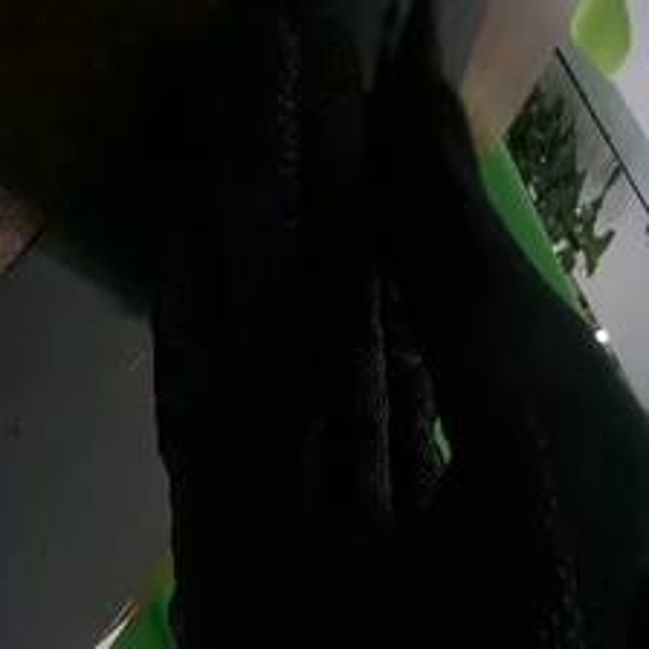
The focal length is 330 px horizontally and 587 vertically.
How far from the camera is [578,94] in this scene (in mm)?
2363

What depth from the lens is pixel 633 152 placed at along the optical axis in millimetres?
2305

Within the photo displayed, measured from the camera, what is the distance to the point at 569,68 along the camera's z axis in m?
2.353

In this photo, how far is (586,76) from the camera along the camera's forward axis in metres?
2.330

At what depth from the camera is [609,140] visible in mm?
2337

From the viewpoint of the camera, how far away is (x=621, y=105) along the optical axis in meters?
2.296

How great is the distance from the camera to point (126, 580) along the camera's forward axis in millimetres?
315

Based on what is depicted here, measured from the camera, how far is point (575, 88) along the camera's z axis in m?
2.364

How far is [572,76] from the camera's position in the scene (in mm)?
2363
